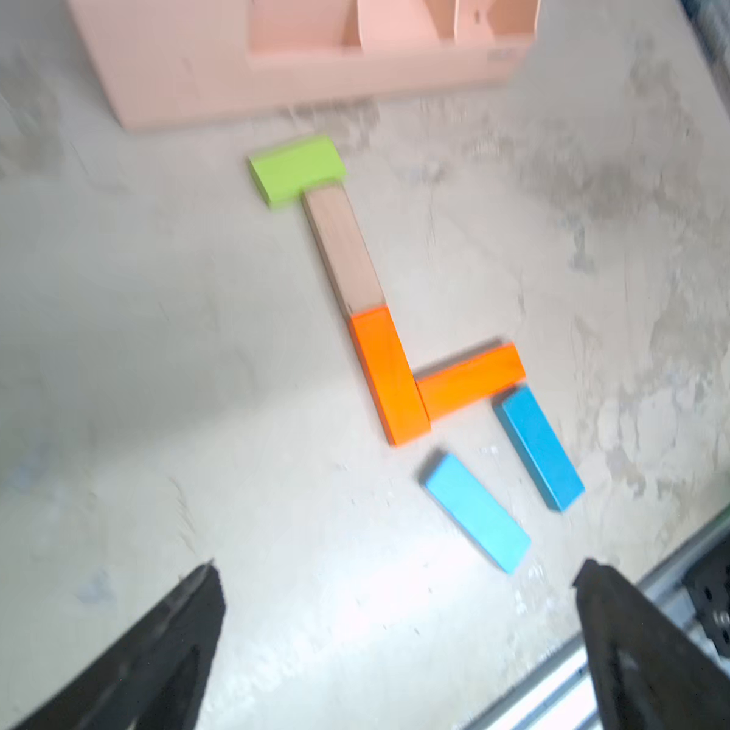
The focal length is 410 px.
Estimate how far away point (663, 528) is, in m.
0.35
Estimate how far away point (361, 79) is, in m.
0.30
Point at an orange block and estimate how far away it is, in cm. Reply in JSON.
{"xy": [374, 330], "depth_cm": 28.3}
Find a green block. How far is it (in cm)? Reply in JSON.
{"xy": [301, 165], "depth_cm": 28.7}
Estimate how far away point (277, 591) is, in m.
0.24
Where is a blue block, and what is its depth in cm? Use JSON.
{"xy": [451, 482], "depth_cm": 28.5}
